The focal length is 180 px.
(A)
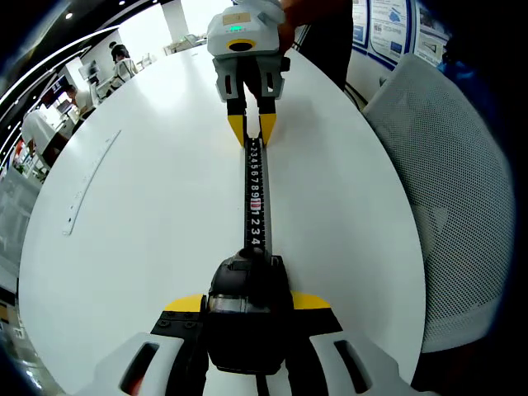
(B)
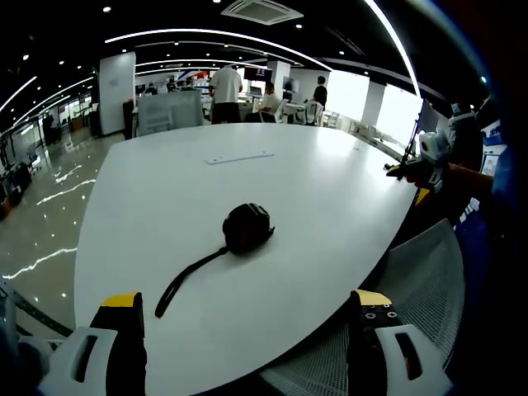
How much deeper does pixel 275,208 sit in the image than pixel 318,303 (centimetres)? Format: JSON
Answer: {"estimate_cm": 18.9}
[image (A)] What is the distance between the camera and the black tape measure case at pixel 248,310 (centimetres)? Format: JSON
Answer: {"estimate_cm": 7.3}
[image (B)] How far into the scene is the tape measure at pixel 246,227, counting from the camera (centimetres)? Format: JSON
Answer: {"estimate_cm": 29.5}
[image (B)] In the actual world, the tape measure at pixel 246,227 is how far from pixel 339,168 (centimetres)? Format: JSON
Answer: {"estimate_cm": 65.4}
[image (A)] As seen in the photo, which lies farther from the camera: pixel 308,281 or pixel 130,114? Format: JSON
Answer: {"estimate": "pixel 130,114"}
